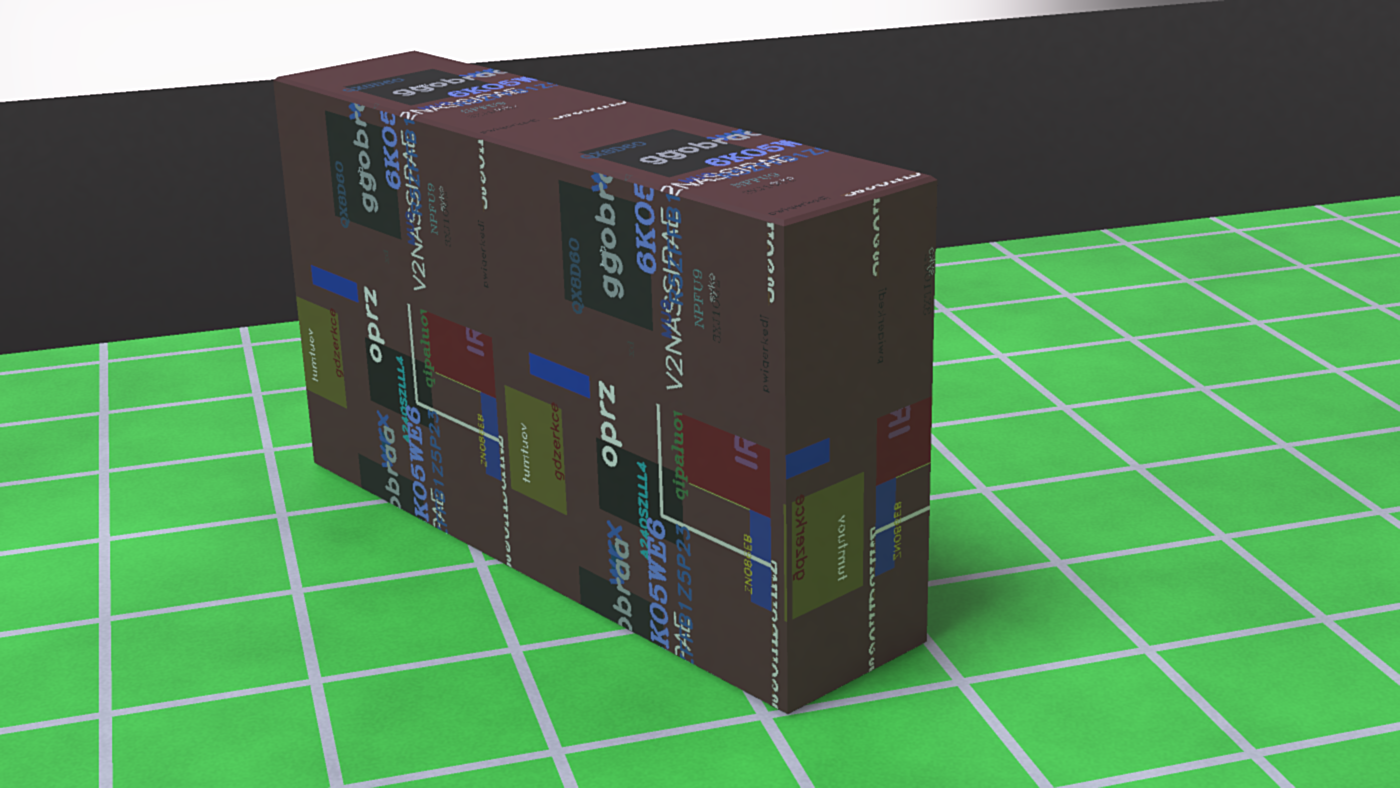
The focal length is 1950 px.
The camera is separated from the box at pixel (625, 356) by 37 centimetres.
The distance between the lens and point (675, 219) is 35 centimetres.
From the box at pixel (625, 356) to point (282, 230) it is 319 centimetres.
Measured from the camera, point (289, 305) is 309 centimetres away.
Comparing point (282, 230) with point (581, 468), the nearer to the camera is point (581, 468).
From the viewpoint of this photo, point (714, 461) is 36 centimetres away.
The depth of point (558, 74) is 459 centimetres.
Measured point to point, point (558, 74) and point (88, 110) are 107 centimetres apart.
